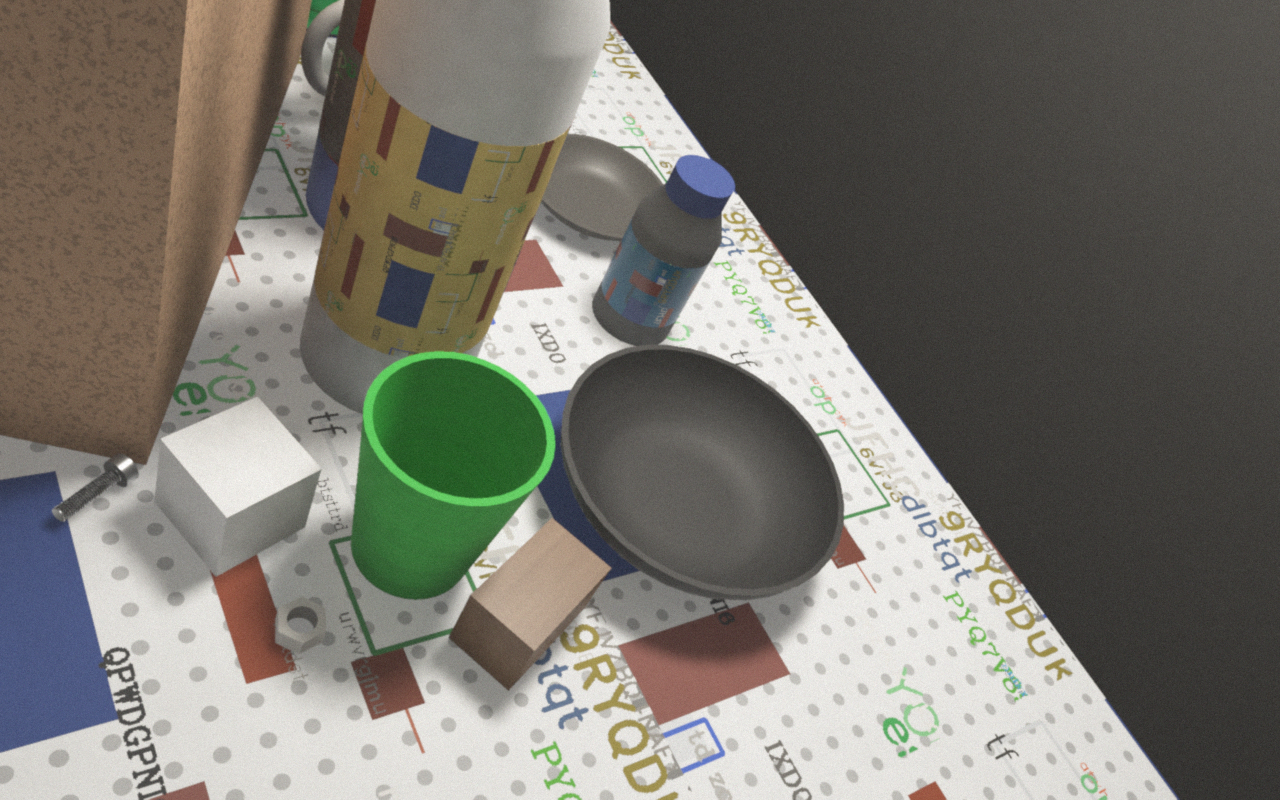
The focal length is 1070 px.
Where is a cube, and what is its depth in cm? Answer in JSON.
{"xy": [235, 484], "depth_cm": 36.6}
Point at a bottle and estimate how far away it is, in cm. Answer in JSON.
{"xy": [664, 253], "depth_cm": 50.4}
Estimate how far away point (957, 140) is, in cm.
83.2
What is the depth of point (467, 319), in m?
0.425
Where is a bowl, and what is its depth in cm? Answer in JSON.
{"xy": [700, 473], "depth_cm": 50.1}
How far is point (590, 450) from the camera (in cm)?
47.7
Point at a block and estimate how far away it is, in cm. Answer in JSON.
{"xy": [528, 603], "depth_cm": 38.7}
